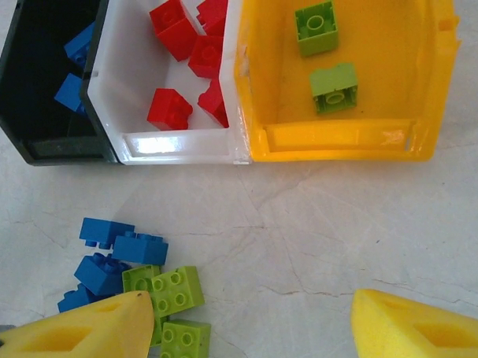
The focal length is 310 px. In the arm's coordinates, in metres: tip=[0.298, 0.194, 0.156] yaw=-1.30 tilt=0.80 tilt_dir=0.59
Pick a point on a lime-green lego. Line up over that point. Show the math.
Lime-green lego: at (185, 338)
Going straight down, the gripper lands at: (311, 291)
Offset right in the image ≈ -0.091 m
Offset up in the image ≈ -0.033 m
Image right, in the arm's axes = (cos(yaw), sin(yaw)) = (cos(-1.30), sin(-1.30)) = (0.267, -0.964)
Image up, in the arm's axes = (-sin(yaw), cos(yaw)) = (0.964, 0.267)
Move = offset right * image right + offset up * image up = -0.091 * (0.267, -0.964) + (-0.033) * (0.964, 0.267) = (-0.056, 0.079) m
Goal = tip + move = (0.298, 0.194) + (-0.056, 0.079) = (0.242, 0.273) m
Length of the move = sqrt((-0.056)^2 + 0.079^2) = 0.097 m
Lined up to begin with (within 0.02 m)? 0.097 >= 0.02, so no
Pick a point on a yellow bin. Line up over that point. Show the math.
Yellow bin: at (401, 43)
Going straight down, the gripper lands at: (311, 291)
Offset right in the image ≈ 0.084 m
Offset up in the image ≈ 0.185 m
Image right, in the arm's axes = (cos(yaw), sin(yaw)) = (cos(-1.30), sin(-1.30)) = (0.267, -0.964)
Image up, in the arm's axes = (-sin(yaw), cos(yaw)) = (0.964, 0.267)
Move = offset right * image right + offset up * image up = 0.084 * (0.267, -0.964) + 0.185 * (0.964, 0.267) = (0.201, -0.032) m
Goal = tip + move = (0.298, 0.194) + (0.201, -0.032) = (0.499, 0.162) m
Length of the move = sqrt(0.201^2 + (-0.032)^2) = 0.204 m
Lined up to begin with (within 0.02 m)? 0.204 >= 0.02, so no
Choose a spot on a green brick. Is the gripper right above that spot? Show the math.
Green brick: at (334, 86)
Going straight down, the gripper lands at: (311, 291)
Offset right in the image ≈ 0.030 m
Offset up in the image ≈ 0.139 m
Image right, in the arm's axes = (cos(yaw), sin(yaw)) = (cos(-1.30), sin(-1.30)) = (0.267, -0.964)
Image up, in the arm's axes = (-sin(yaw), cos(yaw)) = (0.964, 0.267)
Move = offset right * image right + offset up * image up = 0.030 * (0.267, -0.964) + 0.139 * (0.964, 0.267) = (0.142, 0.008) m
Goal = tip + move = (0.298, 0.194) + (0.142, 0.008) = (0.440, 0.202) m
Length of the move = sqrt(0.142^2 + 0.008^2) = 0.142 m
Lined up (within 0.02 m)? 0.142 >= 0.02, so no
